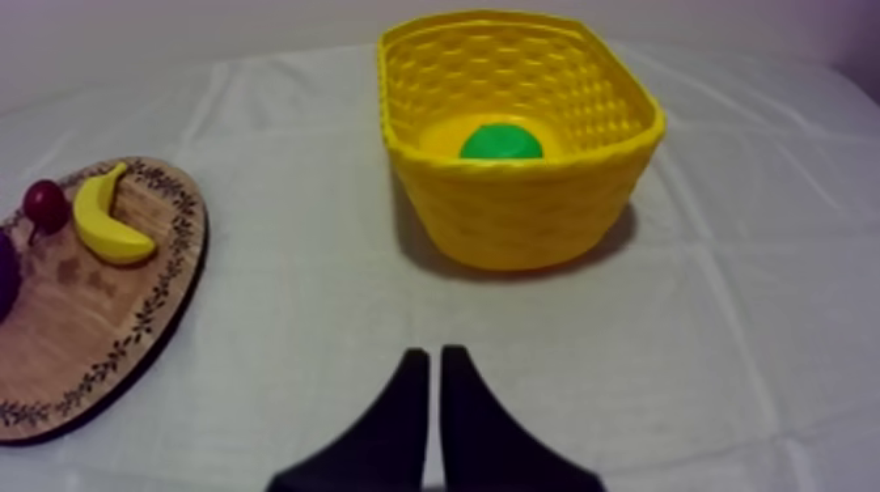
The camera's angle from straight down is 43 degrees.
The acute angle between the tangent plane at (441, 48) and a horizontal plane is 85 degrees.
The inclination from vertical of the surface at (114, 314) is 83 degrees.
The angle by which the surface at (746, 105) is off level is 0 degrees.
